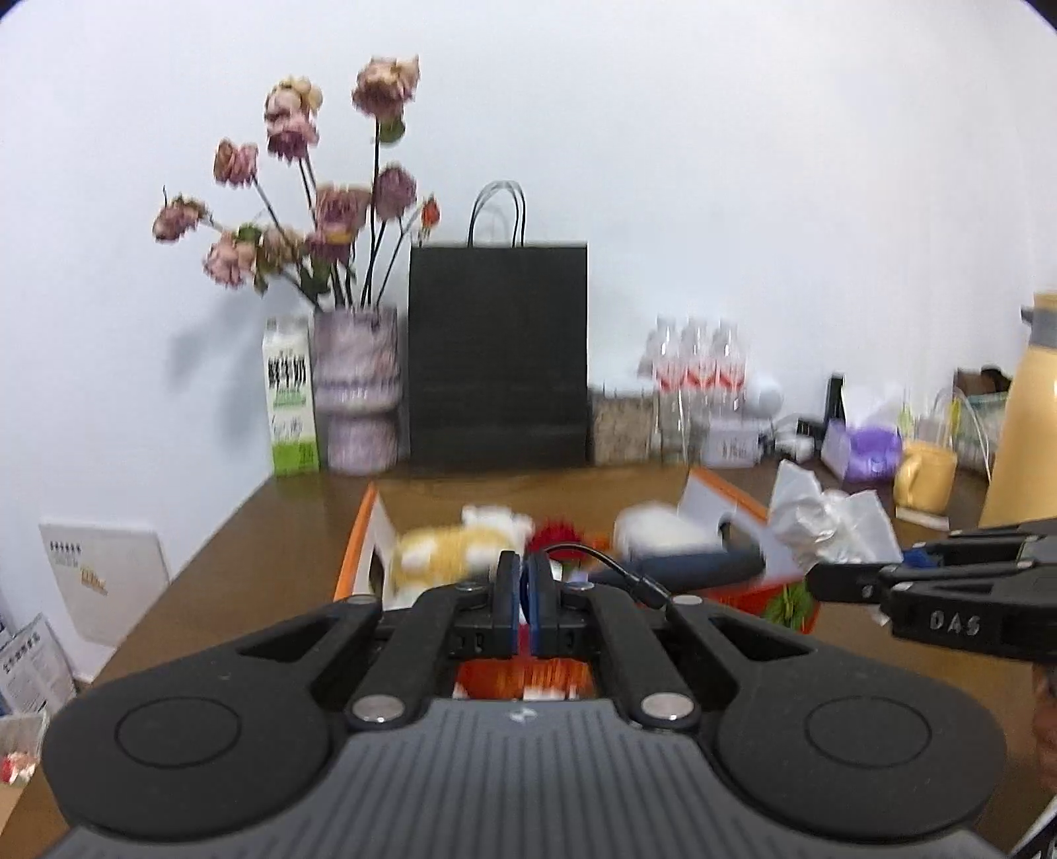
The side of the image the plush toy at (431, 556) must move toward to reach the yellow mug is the right.
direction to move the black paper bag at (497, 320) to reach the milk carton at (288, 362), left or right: left
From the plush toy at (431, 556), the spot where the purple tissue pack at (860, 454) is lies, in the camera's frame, 23.5 inches to the right, 2.7 inches up and 10.9 inches forward.
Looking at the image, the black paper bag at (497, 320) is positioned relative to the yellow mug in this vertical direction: up.
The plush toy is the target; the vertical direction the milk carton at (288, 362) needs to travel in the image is down.
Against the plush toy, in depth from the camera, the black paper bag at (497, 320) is farther.
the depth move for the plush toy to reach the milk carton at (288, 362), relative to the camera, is farther
